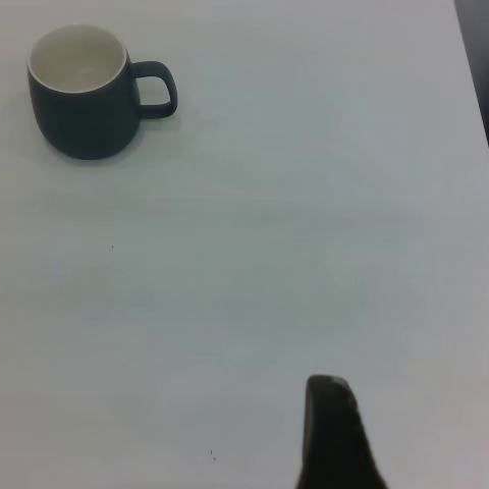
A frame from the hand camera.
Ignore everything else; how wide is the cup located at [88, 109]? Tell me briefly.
About 98 mm, judging by the image.
